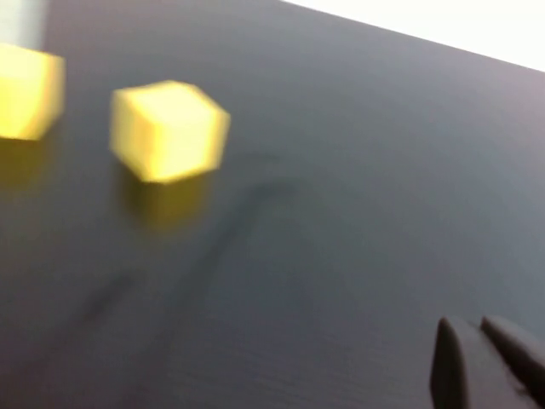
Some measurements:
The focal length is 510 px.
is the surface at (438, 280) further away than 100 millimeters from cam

yes

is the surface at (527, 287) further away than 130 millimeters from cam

yes

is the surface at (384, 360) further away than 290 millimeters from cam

no

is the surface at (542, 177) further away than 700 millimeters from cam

no

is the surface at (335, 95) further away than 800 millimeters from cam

no

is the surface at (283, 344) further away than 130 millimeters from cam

yes

